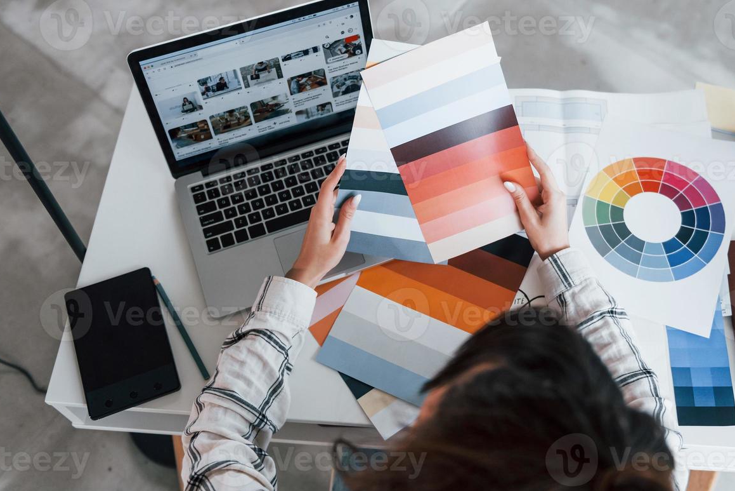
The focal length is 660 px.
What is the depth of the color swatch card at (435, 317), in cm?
102.1
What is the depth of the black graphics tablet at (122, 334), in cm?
100.2
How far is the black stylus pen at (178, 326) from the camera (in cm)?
101.8
